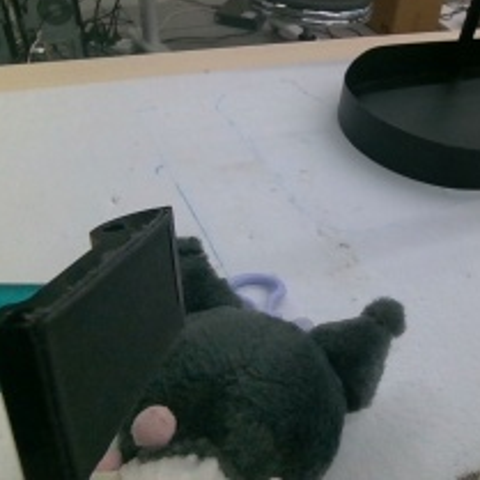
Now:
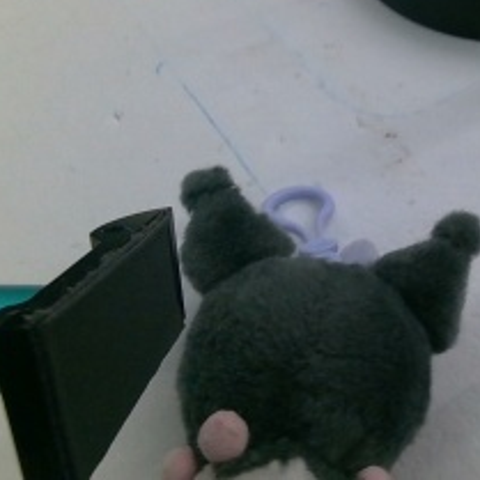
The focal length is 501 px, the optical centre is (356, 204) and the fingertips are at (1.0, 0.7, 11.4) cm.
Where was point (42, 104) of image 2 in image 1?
[52, 183]
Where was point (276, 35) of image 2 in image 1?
[262, 158]
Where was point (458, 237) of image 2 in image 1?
[382, 316]
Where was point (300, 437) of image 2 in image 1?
[218, 441]
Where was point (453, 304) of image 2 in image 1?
[370, 368]
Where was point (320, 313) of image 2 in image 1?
[254, 346]
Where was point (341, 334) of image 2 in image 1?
[268, 363]
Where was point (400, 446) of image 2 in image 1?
[306, 474]
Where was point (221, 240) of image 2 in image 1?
[184, 291]
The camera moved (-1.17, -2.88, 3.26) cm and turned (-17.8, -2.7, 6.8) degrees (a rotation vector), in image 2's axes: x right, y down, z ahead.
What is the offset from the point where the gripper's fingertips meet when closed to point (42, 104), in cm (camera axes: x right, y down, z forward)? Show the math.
In image 1: (52, 183)
Lens distortion: small
Without the rotation = (52, 183) rotated by (17.8, 2.7, -6.8) degrees = (59, 60)
Disparity in y = 60 - 104 = -44 px
Pixels from centre = 60 - 204 = -144 px
Depth = (focal length × move down - pixels from centre × move ahead) / disparity = (501 × (-2.88) - (-144) × 3.26) / (-44) = (-1442.88 - (-469.44)) / (-44) = -973.44 / (-44) = 22.1 cm
Right of the camera ≈ -14.0 cm
Down from the camera ≈ -4.5 cm
Offset = (right, down, depth) - fingertips = (-14.0, -4.5, 22.1) - (1.0, 0.7, 11.4) = (-15.0, -5.2, 10.7) cm
Is that point where the fingertips would close? no
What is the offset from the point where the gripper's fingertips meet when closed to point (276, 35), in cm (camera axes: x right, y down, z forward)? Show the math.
In image 1: (262, 158)
Lens distortion: small
Without the rotation = (262, 158) rotated by (17.8, 2.7, -6.8) degrees = (265, 4)
Disparity in y = 4 - 35 = -31 px
Pixels from centre = 4 - 204 = -200 px
Depth = (focal length × move down - pixels from centre × move ahead) / disparity = (501 × (-2.88) - (-200) × 3.26) / (-31) = (-1442.88 - (-652)) / (-31) = -790.88 / (-31) = 25.5 cm
Right of the camera = (x - centre x) × depth / focal length = (276 - 356) × 25.5 / 501 = -4.1 cm
Down from the camera = (y - centre y) × depth / focal length = (35 - 204) × 25.5 / 501 = -8.6 cm
Offset = (right, down, depth) - fingertips = (-4.1, -8.6, 25.5) - (1.0, 0.7, 11.4) = (-5.1, -9.3, 14.1) cm
Is that point where the fingertips would close? no
